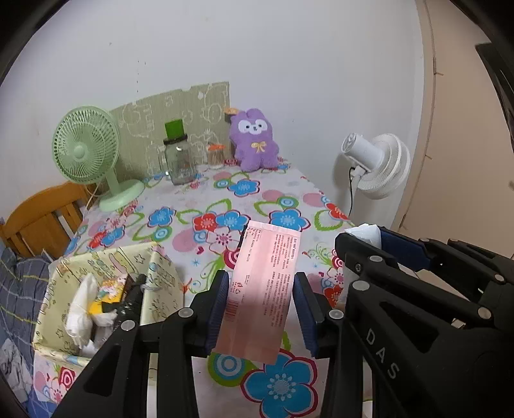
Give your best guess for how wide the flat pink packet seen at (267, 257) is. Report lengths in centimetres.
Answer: 3.8 cm
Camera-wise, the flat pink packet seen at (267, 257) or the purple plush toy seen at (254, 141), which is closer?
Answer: the flat pink packet
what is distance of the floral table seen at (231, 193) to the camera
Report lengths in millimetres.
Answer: 485 mm
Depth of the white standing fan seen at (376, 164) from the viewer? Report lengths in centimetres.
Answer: 64.0 cm
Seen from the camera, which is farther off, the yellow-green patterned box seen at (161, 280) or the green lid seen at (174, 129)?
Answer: the green lid
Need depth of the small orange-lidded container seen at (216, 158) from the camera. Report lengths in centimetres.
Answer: 59.6 cm
